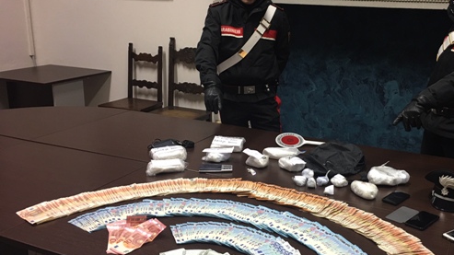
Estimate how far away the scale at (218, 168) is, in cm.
236.1
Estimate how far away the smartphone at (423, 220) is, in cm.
188.7
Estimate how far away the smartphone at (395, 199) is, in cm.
208.7
